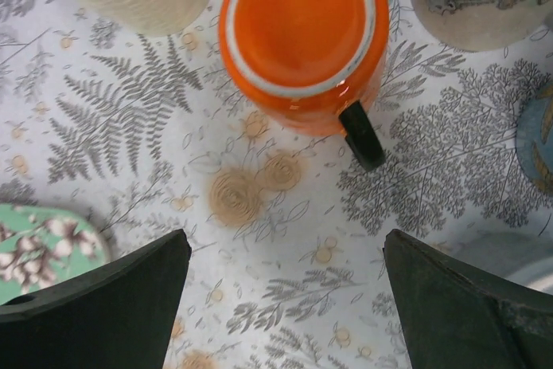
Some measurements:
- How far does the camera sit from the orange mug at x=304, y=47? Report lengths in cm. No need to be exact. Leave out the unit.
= 15
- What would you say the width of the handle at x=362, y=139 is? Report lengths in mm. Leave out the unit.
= 14
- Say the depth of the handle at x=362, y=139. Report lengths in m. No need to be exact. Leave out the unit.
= 0.18
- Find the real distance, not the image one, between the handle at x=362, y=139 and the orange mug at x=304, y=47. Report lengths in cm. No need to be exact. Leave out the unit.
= 5
